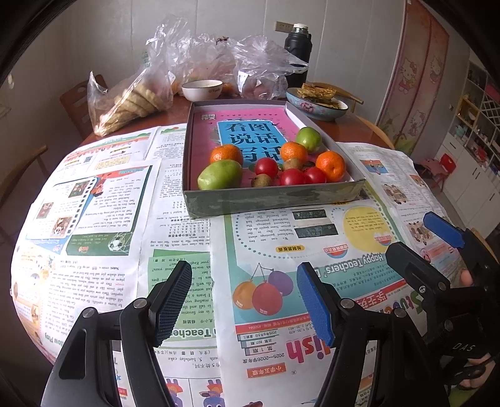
- true length of the large green fruit @ 222,174 (cm): 4.5
- Distance (the shallow box @ 214,122, the white bowl @ 198,91) (cm): 14.6
- the large green fruit @ 222,174 depth value (cm): 18.7
